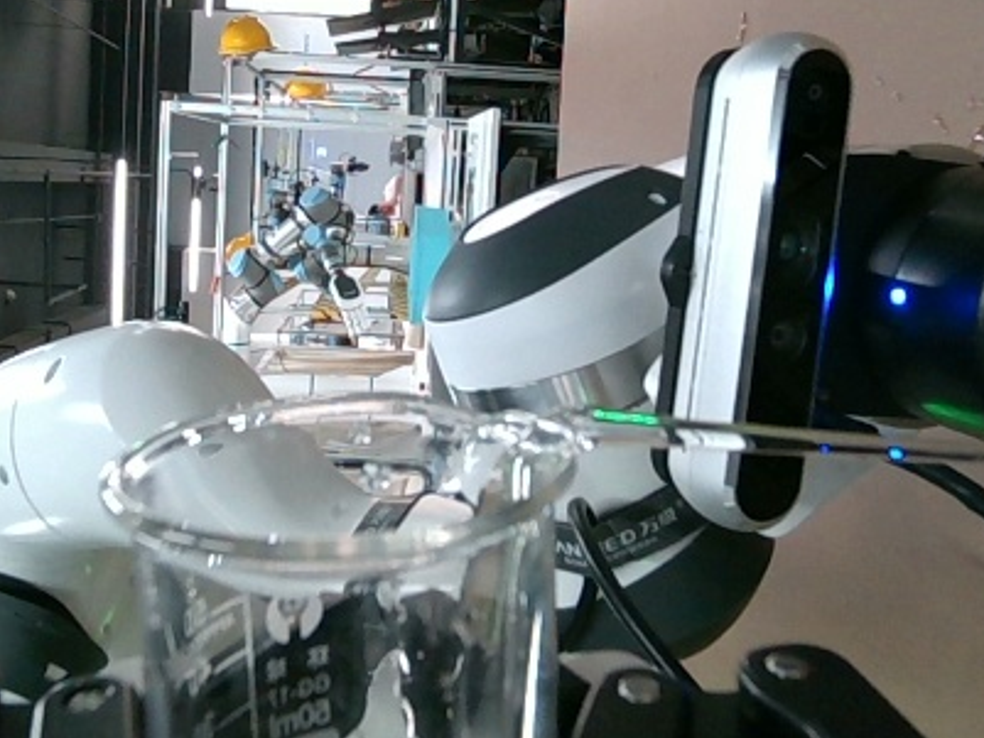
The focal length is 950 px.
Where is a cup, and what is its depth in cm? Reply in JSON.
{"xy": [344, 555], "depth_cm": 10.1}
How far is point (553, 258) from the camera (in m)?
0.270
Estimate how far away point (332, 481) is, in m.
0.130
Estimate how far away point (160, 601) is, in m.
0.101
